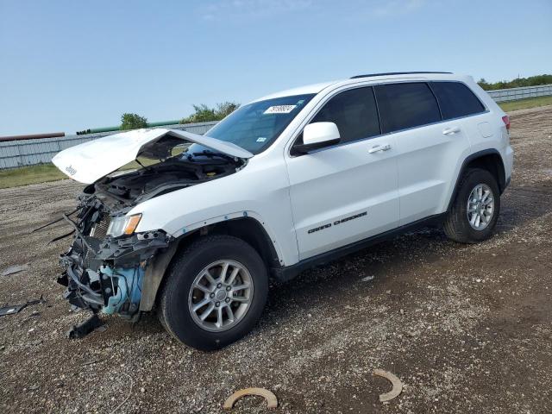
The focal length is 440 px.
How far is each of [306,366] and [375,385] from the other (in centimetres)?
49

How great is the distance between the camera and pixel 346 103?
4.05 meters

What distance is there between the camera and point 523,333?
3.16 m

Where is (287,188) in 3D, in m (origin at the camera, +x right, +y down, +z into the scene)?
(0.09, -0.15, 3.51)

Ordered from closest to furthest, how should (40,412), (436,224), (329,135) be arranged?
(40,412) → (329,135) → (436,224)

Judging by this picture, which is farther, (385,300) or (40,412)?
(385,300)

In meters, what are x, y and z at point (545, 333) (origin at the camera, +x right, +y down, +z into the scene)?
(1.92, 0.90, 3.13)

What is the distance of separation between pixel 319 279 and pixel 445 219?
153cm

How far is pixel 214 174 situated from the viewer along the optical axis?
356cm

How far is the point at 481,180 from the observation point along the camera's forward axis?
4.89 meters

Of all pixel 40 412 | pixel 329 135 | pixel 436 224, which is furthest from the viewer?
pixel 436 224

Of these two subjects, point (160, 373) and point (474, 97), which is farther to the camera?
point (474, 97)

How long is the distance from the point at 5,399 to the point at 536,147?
13366mm

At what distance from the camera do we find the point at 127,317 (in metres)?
3.18

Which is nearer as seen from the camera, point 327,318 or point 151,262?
point 151,262

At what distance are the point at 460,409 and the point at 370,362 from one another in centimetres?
65

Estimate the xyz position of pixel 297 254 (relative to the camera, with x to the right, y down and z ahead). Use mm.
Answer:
(174, 394, 3604)

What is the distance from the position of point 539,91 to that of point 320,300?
201 ft

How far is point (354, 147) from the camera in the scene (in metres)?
3.89

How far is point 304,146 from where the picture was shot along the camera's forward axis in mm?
3588

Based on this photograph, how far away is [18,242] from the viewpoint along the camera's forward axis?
7.18 m

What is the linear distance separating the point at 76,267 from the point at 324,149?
2.25m

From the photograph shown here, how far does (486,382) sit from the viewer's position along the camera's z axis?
268cm
